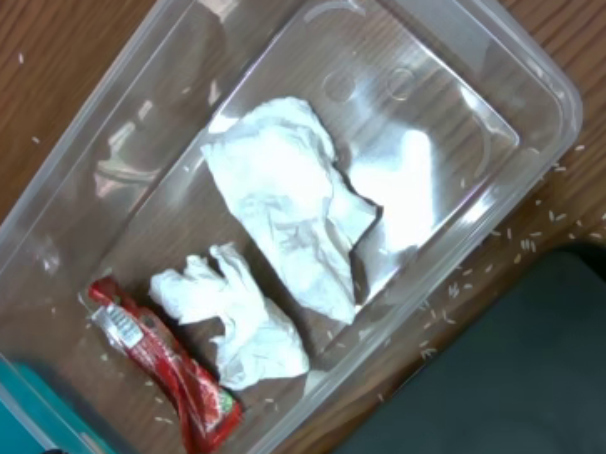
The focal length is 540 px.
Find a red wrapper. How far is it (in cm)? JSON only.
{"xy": [141, 336], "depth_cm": 36.6}
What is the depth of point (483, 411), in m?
0.342
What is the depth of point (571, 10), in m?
0.304
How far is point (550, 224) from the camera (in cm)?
32.3
